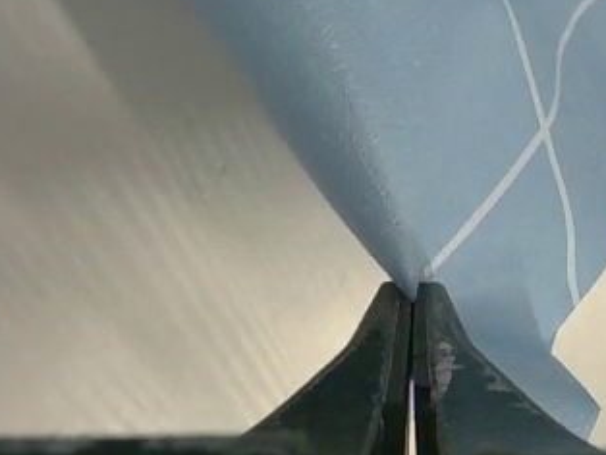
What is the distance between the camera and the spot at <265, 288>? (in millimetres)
approx. 193 mm
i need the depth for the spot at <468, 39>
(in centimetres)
approx. 18.6 cm
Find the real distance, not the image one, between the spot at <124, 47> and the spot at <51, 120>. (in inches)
approx. 0.8 in
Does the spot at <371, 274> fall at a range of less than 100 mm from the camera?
no
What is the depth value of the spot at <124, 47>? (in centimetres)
approx. 15.0 cm
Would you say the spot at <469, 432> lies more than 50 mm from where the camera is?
yes
